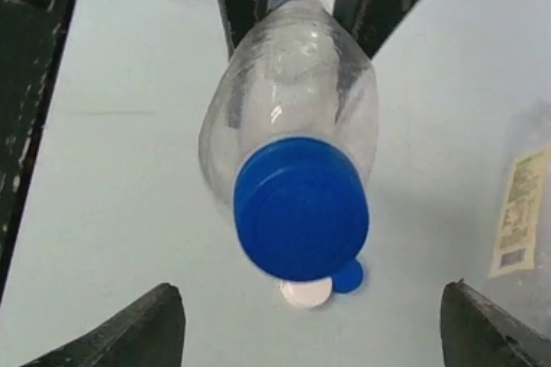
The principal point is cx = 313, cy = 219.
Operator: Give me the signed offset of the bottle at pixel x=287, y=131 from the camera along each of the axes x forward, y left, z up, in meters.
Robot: 0.153, 0.006, 0.022
